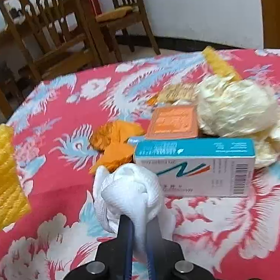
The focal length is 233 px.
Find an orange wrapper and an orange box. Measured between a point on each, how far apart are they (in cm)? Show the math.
Orange wrapper: pixel (115, 139), depth: about 24.6 cm
Orange box: pixel (174, 122), depth: about 19.7 cm
Offset in the image plane: about 5.6 cm
Depth offset = 24.6 - 19.7 = 4.9 cm
Straight-line distance = sqrt(offset in the image plane^2 + depth offset^2) = sqrt(5.6^2 + 4.9^2) = 7.4 cm
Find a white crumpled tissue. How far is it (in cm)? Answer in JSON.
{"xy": [131, 195], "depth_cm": 11.2}
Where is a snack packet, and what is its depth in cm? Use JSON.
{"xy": [176, 89], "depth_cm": 28.4}
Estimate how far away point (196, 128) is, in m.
0.184
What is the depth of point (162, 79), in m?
0.352
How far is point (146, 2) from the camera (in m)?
1.600
